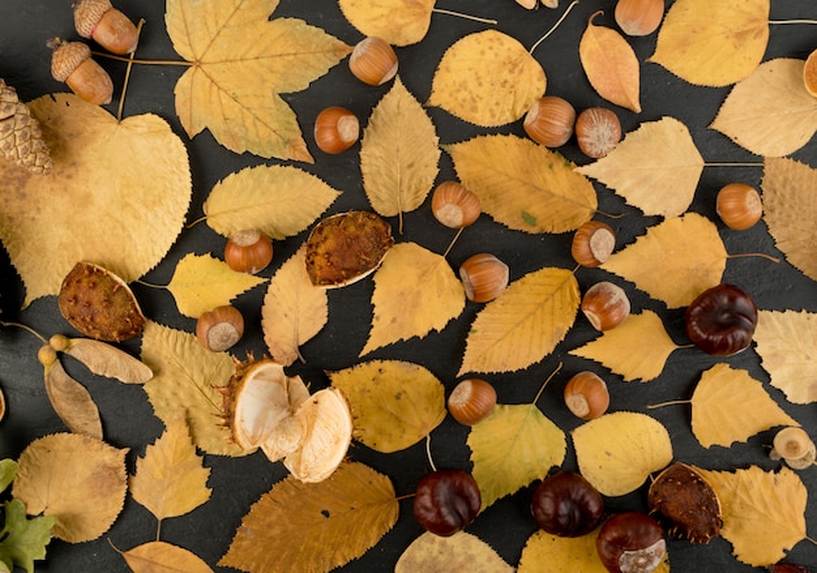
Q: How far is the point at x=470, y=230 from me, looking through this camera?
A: The depth is 18.4 inches.
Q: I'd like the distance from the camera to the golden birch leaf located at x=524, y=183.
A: The depth is 18.1 inches.
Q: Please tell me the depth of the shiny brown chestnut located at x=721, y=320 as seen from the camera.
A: Its depth is about 17.8 inches.
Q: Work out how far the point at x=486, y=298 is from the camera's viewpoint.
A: About 18.1 inches.
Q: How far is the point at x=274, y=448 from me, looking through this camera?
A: That's 17.8 inches.
